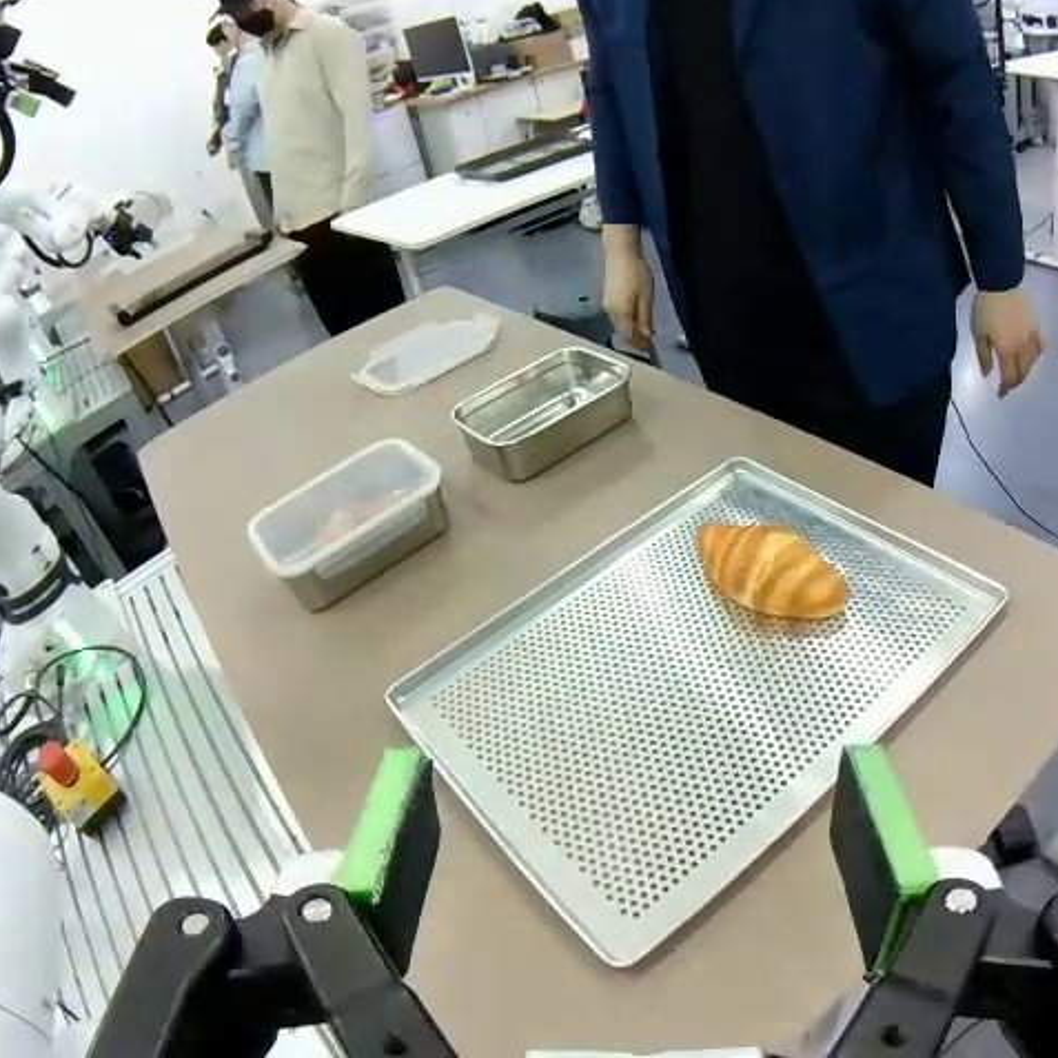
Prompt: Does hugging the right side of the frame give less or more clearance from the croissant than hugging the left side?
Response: less

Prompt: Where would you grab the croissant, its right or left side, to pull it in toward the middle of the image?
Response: left

